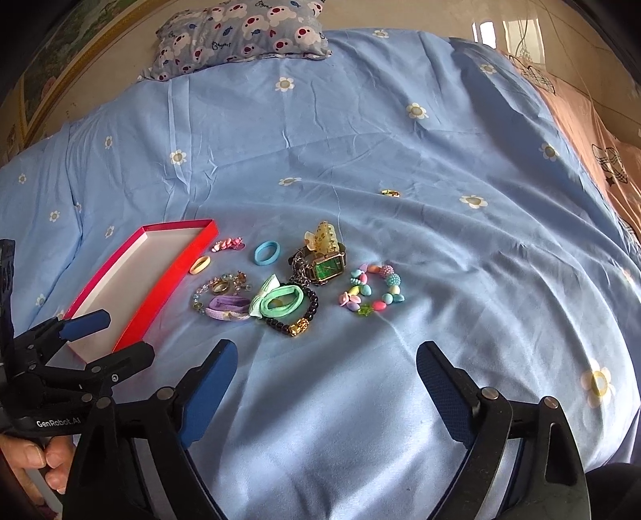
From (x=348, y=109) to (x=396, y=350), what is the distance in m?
0.534

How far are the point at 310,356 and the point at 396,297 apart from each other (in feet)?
0.291

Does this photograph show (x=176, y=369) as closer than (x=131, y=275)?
Yes

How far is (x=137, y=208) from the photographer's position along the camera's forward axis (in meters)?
0.524

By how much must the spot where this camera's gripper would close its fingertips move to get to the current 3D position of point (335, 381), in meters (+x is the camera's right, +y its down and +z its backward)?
(0.005, 0.034, -0.022)

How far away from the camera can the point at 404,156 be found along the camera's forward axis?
44.3 cm

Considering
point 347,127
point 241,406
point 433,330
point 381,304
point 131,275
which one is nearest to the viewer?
point 241,406

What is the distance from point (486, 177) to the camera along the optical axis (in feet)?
1.315

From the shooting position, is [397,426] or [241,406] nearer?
[397,426]

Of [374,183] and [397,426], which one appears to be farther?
[374,183]

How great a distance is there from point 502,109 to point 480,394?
2.112 ft

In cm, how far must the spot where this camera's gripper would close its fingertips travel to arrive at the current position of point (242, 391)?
8.3

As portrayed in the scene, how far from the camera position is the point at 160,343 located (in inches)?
8.39

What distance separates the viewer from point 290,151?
1.648 feet

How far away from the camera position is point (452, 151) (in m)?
0.426

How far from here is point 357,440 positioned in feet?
0.401

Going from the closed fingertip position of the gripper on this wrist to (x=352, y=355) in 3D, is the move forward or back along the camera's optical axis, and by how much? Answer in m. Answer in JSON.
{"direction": "forward", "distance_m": 0.038}

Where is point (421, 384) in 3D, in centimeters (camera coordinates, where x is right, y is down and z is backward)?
(6.3, 7.2, -14.2)

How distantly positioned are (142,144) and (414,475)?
2.706 feet

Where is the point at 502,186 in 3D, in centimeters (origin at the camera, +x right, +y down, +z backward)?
(35.1, -17.6, -37.5)

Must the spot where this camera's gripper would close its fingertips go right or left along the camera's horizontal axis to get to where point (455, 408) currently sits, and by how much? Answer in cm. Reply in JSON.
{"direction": "right", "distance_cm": 4.3}

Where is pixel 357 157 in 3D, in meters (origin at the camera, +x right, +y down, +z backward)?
(0.065, -0.241, -0.465)

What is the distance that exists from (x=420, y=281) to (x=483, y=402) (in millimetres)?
168

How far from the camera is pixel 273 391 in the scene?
0.514ft

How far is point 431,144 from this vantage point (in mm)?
442

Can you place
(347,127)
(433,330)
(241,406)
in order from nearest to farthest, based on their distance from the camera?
(241,406), (433,330), (347,127)

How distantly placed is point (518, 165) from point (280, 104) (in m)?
0.567
